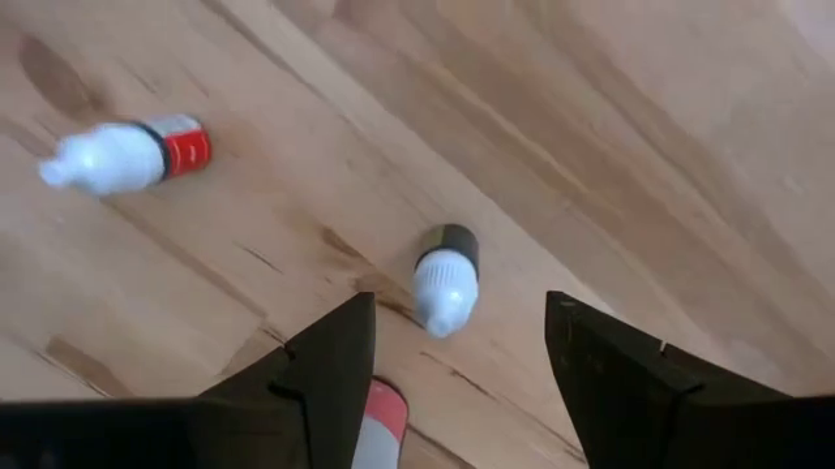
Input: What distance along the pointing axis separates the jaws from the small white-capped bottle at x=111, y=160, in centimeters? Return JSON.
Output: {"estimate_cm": 0.8}
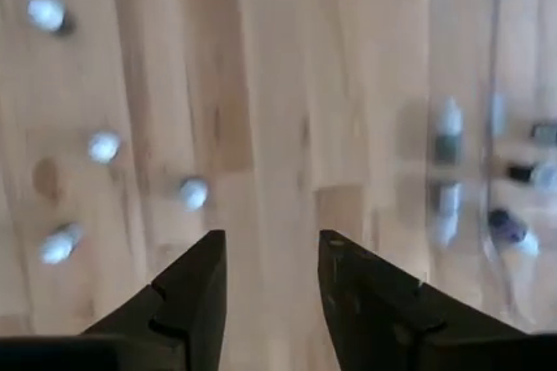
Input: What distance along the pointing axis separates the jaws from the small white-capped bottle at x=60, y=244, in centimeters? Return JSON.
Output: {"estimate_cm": 14.9}
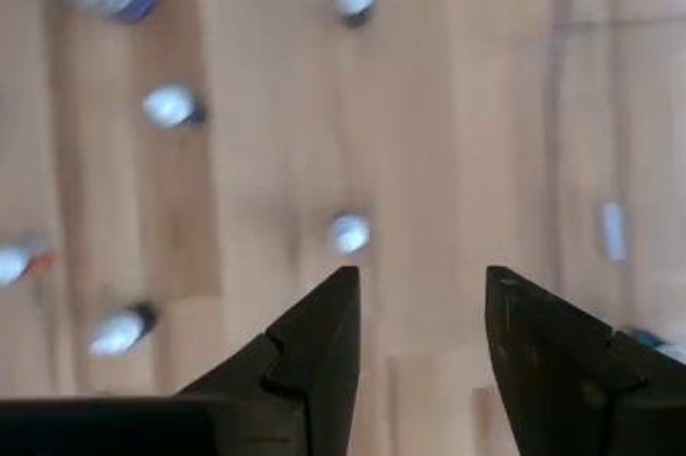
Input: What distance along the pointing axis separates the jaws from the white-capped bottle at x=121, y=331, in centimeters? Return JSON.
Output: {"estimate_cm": 11.8}
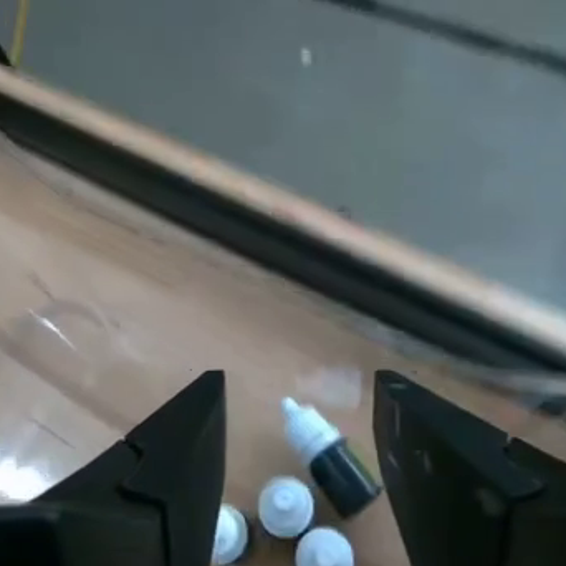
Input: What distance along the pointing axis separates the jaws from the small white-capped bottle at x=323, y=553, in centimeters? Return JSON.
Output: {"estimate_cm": 2.6}
